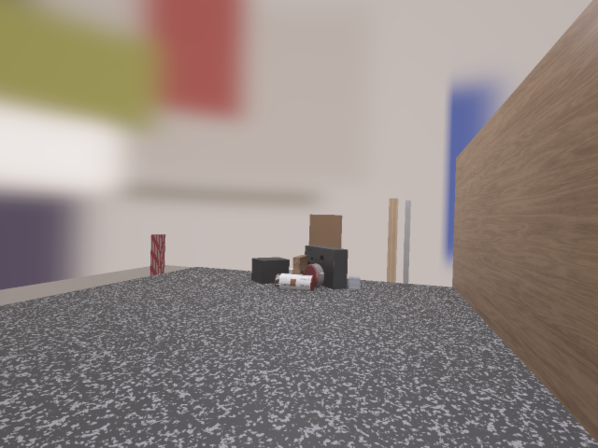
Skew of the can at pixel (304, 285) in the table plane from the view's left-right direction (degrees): 16
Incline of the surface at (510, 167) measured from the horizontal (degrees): 90
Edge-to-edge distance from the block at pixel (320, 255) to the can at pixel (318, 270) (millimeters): 24
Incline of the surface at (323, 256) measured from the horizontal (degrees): 85
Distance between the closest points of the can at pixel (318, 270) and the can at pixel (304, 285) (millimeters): 10
